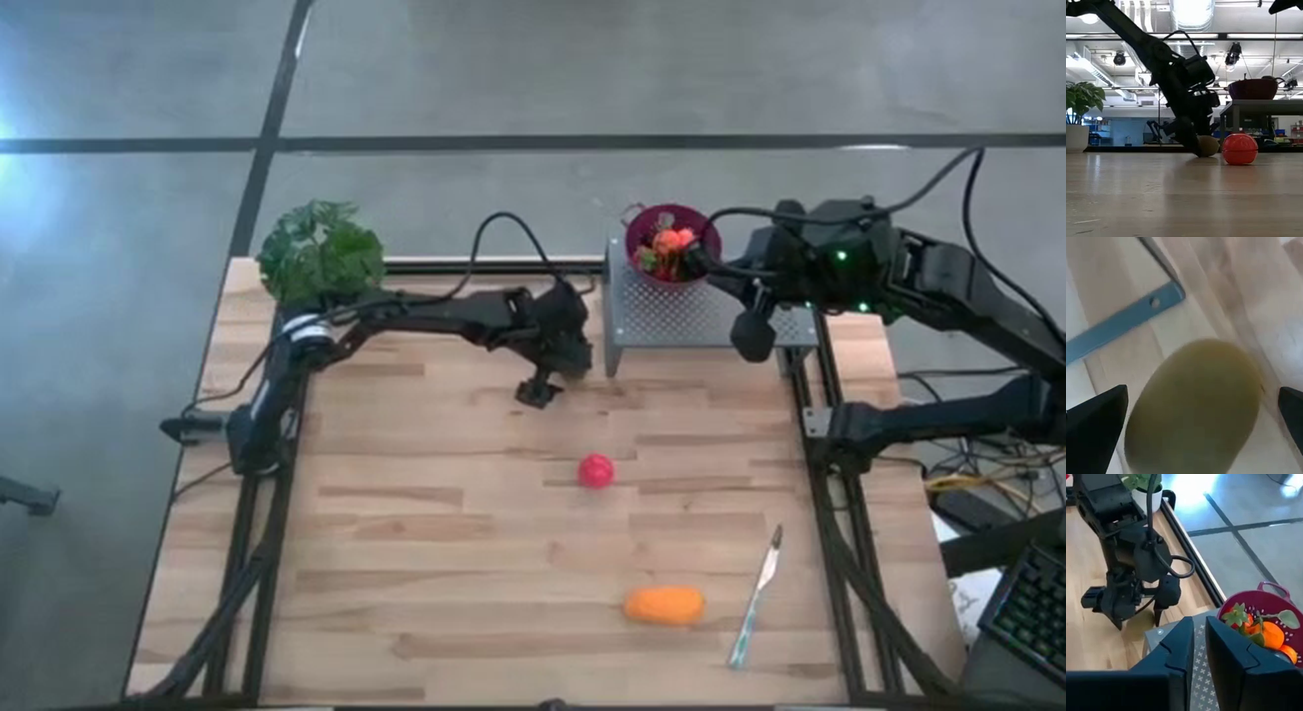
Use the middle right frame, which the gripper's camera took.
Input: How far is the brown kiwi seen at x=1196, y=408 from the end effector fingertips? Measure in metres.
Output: 0.009 m
